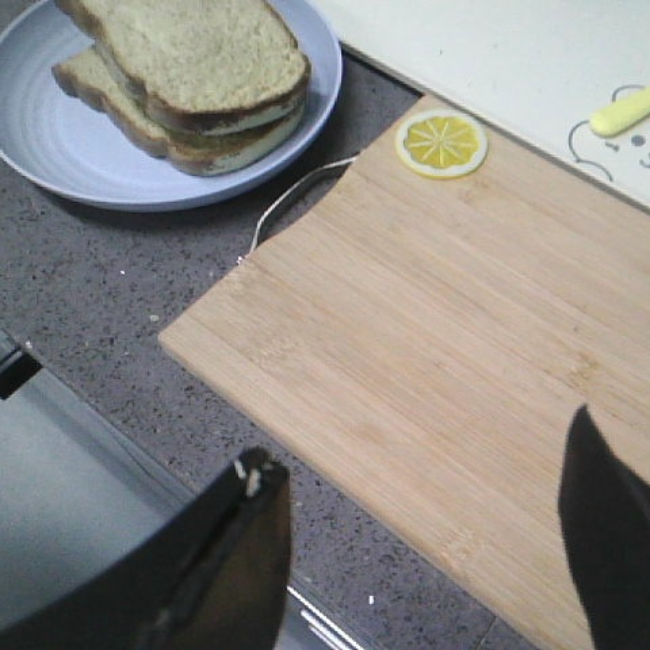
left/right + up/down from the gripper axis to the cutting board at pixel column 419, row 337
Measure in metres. 0.001 m right, 0.067 m down
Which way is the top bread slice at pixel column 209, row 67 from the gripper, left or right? Left
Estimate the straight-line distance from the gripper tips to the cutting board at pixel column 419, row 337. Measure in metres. 0.237 m
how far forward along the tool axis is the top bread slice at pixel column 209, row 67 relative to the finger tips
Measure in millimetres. 323 mm
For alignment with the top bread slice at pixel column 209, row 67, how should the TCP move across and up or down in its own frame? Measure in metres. 0.123 m left, 0.066 m up
